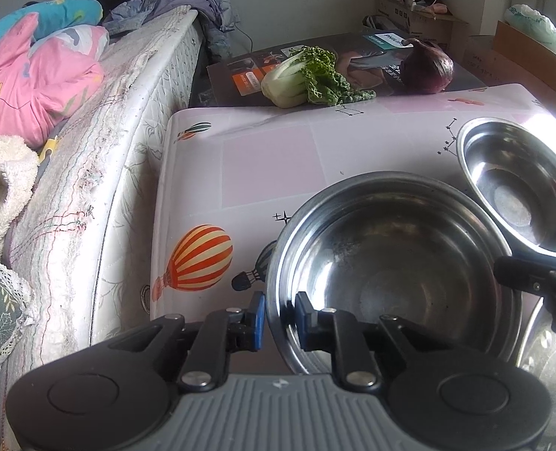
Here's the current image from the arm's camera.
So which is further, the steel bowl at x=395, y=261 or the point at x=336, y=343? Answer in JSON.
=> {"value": "steel bowl at x=395, y=261"}
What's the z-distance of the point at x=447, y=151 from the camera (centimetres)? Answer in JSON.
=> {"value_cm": 25.7}
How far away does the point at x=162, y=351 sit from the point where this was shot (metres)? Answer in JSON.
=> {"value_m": 0.070}
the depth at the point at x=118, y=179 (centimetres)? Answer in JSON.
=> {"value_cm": 33.8}
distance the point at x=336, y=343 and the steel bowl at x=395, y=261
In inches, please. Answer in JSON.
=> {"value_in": 4.6}
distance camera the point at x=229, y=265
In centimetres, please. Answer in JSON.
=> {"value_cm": 22.9}
